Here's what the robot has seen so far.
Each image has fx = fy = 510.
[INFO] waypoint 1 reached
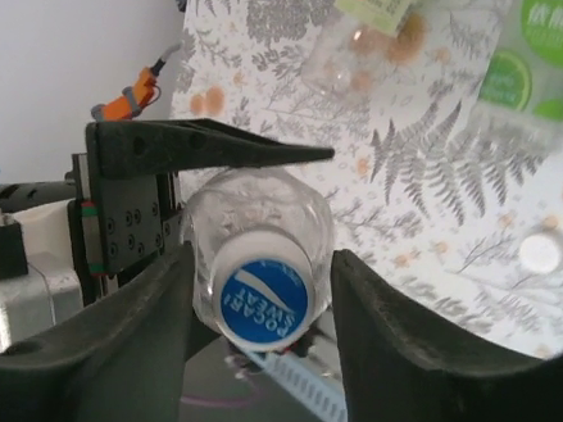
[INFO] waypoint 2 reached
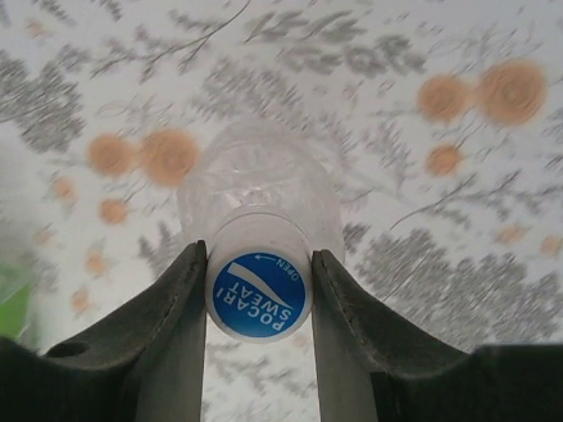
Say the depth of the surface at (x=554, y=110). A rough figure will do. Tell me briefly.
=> Roughly 12 inches from the viewpoint.
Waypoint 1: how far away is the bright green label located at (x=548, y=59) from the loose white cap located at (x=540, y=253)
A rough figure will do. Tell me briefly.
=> Estimated: 5 inches.
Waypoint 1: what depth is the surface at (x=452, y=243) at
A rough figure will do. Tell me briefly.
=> Close to 17 inches.
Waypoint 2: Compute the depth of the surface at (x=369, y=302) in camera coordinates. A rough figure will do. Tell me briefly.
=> The surface at (x=369, y=302) sits about 4 inches away.
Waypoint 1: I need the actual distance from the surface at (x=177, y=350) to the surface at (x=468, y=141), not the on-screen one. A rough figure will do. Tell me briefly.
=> I'd say 14 inches.
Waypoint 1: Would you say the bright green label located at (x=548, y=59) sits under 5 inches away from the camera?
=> nope
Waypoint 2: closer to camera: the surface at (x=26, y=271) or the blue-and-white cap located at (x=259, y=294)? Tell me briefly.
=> The blue-and-white cap located at (x=259, y=294) is closest.
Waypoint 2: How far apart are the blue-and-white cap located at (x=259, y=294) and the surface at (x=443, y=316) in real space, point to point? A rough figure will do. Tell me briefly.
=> I'd say 10 inches.
